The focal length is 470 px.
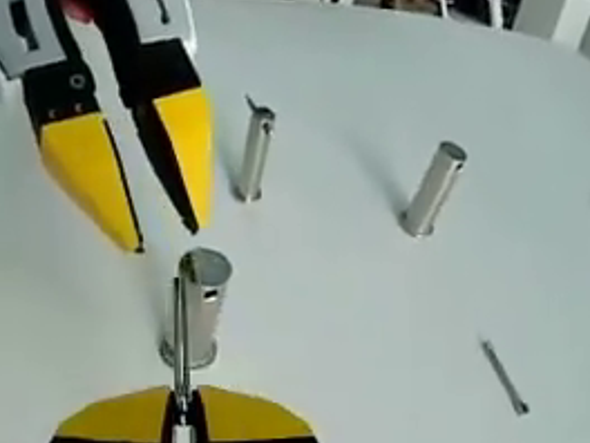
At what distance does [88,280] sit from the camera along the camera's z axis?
0.739 feet

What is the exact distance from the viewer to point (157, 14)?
15.8 cm

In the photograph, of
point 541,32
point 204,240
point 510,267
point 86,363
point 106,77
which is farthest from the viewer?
point 541,32

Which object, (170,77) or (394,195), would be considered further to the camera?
(394,195)

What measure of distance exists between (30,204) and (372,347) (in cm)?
21.3

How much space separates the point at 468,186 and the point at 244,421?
1.081 ft

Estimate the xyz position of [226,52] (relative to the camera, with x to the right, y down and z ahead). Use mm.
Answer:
(-64, -170, 453)

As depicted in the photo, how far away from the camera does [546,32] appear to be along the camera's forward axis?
2.83 m

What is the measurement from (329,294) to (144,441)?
0.608 ft

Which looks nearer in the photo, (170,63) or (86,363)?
(170,63)

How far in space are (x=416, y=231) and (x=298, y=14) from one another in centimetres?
40.0

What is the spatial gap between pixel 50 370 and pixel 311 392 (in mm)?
121

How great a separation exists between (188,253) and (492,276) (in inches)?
8.83

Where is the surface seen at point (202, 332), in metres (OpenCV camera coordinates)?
(-0.036, 0.046, 0.188)

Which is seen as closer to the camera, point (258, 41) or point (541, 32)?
point (258, 41)

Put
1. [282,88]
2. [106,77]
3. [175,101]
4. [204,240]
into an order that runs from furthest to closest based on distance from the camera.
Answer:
[282,88] > [106,77] > [204,240] > [175,101]

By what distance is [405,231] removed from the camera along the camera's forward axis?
1.038 ft

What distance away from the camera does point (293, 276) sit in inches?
10.44

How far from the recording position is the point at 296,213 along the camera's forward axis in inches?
11.91

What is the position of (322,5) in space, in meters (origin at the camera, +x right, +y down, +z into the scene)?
(0.054, -0.308, 0.644)

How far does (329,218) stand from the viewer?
308 millimetres

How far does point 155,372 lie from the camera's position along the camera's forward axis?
0.659 feet

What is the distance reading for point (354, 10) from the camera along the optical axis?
659 mm
